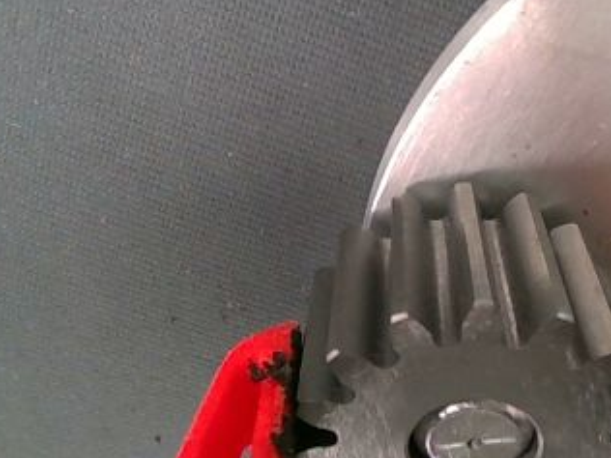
How far into the scene is the surface at (188,163), counting from the camera in cm? 11.5cm
The surface at (0,53) nearer to the lens than the surface at (434,370)? no
how far away is the surface at (118,397) from the smaller gear @ (463,429)
Give it in cm. 7.8cm
Give me the range from the camera to the surface at (441,229). Give it in cm. 9.4cm
the surface at (118,397) further from lens than the surface at (515,68) yes
